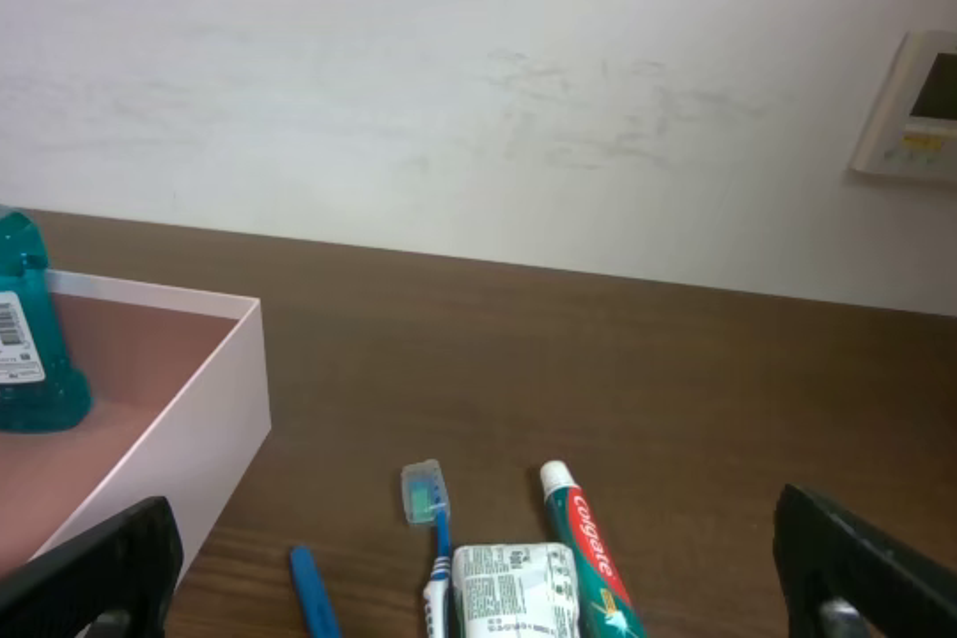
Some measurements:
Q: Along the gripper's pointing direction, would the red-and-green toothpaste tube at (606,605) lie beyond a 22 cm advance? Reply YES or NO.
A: NO
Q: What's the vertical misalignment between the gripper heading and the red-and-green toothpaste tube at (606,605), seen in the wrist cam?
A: down by 15.1 cm
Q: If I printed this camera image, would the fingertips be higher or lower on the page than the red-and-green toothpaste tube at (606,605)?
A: higher
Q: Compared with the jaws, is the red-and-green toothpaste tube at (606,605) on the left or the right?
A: right
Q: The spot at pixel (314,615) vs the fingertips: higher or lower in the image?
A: lower
